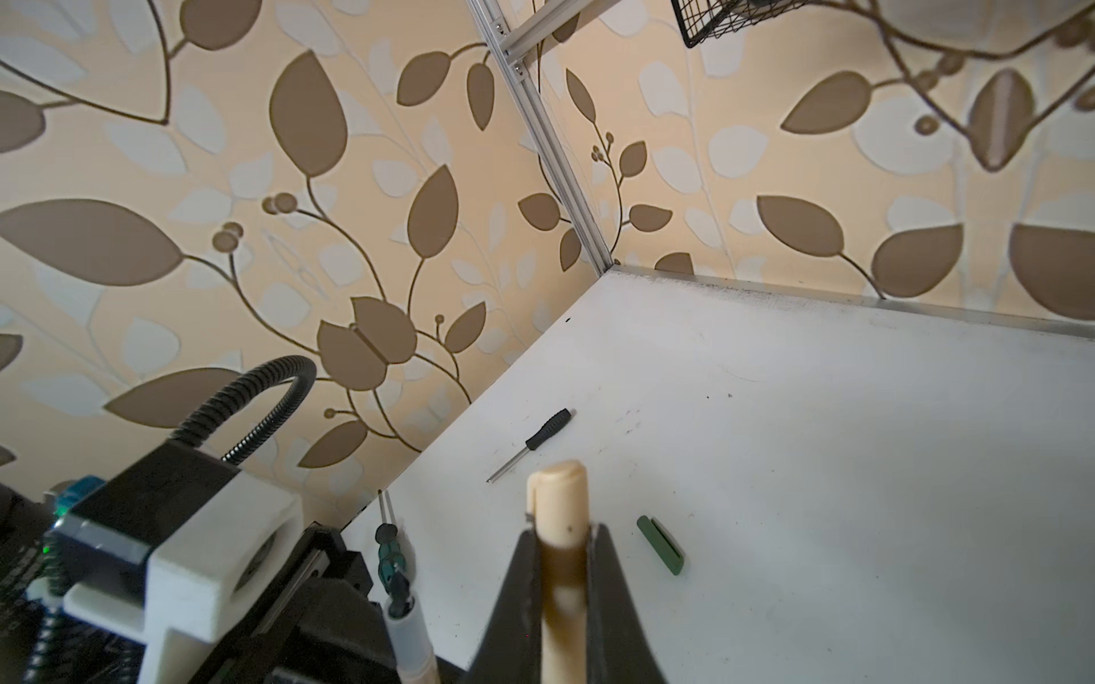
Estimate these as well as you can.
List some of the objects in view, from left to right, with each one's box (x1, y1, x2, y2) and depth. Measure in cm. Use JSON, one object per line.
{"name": "green screwdriver", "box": [375, 490, 406, 594], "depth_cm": 48.5}
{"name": "green rectangular block", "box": [636, 515, 684, 576], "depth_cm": 34.6}

